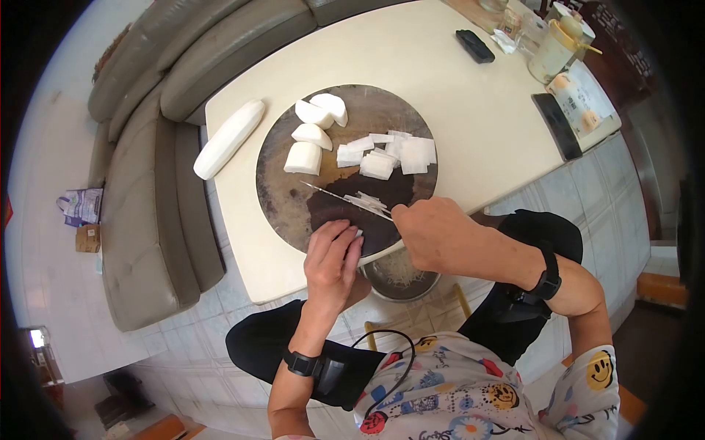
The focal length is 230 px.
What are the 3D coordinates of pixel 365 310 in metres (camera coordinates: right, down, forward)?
(0.056, 0.308, 0.852)

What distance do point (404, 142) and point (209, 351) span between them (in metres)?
1.462

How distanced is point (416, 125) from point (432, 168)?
0.255 feet

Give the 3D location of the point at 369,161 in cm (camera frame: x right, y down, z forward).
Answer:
(2.7, -10.5, 32.2)

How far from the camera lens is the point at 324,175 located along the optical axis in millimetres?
352

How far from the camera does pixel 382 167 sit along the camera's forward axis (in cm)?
31.4

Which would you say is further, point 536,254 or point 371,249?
point 371,249

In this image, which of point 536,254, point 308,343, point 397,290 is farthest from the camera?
point 397,290

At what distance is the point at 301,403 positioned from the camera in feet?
0.950

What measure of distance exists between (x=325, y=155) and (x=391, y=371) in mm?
397

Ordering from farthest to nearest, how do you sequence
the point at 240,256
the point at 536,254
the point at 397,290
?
1. the point at 397,290
2. the point at 240,256
3. the point at 536,254

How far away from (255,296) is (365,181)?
1.024 feet

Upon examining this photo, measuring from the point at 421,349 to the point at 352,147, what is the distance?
37.0 centimetres

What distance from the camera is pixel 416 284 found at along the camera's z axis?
809mm

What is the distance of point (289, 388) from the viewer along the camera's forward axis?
0.285m

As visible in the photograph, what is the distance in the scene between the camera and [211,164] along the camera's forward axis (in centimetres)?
39.8

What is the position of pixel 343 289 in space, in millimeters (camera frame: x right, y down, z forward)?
(-9, 78, 299)

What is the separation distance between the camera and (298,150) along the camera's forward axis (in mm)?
339

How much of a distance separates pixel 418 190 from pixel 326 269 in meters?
0.174

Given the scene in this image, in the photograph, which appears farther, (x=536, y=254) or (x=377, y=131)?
(x=377, y=131)

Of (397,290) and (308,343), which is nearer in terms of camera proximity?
(308,343)

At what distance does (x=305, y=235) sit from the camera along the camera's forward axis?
35.5 centimetres

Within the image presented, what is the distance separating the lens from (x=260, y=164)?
38.0 centimetres
